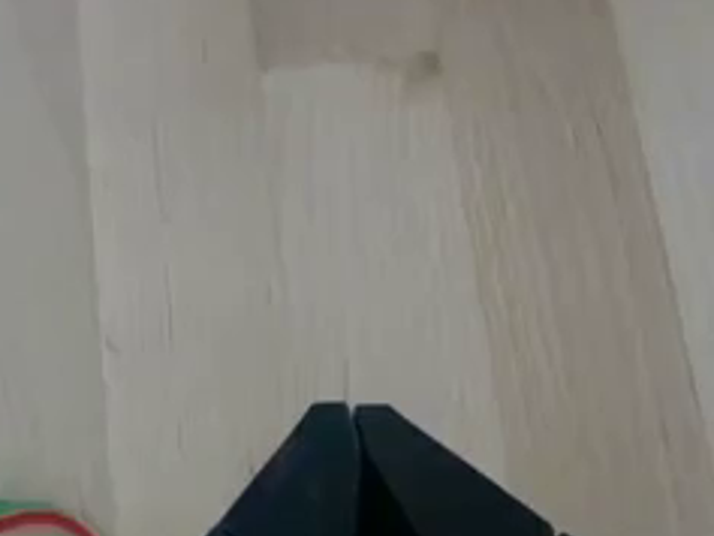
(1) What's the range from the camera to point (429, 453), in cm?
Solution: Point (429, 453) sits about 9.3 cm away.
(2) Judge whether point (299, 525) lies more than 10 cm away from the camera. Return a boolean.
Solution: false
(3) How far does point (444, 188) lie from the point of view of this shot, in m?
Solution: 0.252 m.
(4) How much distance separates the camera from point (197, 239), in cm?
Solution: Around 24.5 cm.
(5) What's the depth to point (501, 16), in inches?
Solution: I'd say 10.4 in.
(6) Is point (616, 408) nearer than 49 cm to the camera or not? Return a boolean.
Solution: true
